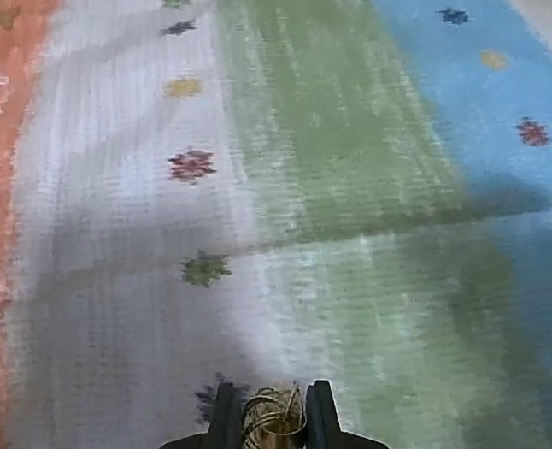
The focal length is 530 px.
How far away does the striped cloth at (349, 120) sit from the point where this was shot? 276 millimetres
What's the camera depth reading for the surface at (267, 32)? 320 millimetres
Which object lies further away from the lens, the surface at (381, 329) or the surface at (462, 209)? The surface at (462, 209)
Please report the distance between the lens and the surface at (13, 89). 288 millimetres
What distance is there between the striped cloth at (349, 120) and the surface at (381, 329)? 119 millimetres
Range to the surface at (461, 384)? 197 millimetres
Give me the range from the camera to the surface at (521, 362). 203 millimetres
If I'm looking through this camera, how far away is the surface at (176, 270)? 221 millimetres
